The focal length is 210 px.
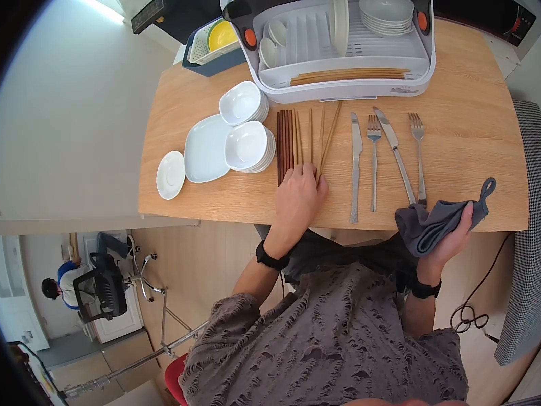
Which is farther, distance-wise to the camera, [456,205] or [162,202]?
[162,202]

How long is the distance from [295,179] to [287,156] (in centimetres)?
10.5

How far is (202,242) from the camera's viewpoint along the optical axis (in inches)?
63.81

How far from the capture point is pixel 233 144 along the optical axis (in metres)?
0.432

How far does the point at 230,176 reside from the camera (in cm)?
50.0

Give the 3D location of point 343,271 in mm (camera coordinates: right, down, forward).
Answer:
(164, 157, 435)

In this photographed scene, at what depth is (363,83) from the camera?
323mm

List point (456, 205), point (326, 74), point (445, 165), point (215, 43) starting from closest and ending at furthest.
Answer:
point (456, 205) < point (445, 165) < point (326, 74) < point (215, 43)

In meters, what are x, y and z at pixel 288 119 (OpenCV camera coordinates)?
(0.037, -0.190, 0.444)

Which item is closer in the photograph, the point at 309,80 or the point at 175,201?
the point at 309,80

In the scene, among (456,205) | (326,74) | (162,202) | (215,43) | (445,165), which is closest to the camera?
(456,205)

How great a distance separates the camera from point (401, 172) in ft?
1.109

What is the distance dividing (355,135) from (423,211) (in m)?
0.202

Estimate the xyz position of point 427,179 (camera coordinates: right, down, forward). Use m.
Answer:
(0.300, -0.047, 0.316)

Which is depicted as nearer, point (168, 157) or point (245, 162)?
point (245, 162)

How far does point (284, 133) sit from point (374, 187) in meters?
0.227

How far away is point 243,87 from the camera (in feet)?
1.364

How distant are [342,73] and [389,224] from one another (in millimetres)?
326

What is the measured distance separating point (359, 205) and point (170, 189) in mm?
514

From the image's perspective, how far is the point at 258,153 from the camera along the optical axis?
404 mm

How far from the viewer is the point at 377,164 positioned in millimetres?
358

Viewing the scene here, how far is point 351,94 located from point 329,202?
22.6cm

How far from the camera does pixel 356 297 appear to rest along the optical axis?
1.086 ft
